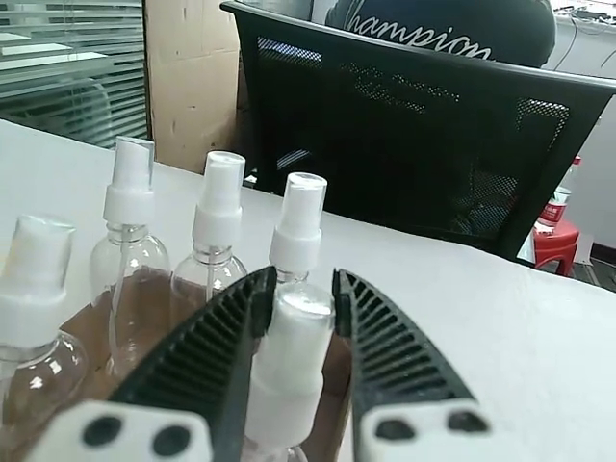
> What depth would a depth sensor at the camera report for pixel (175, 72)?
1.151 meters
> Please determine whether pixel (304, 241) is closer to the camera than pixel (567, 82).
yes
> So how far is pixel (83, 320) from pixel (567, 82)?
0.492 meters
